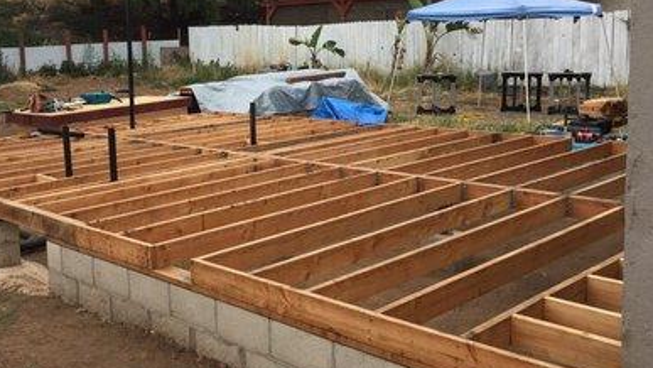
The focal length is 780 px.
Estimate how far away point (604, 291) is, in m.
3.471
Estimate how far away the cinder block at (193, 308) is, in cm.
399.6
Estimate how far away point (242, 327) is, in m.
3.725
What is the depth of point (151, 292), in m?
4.258
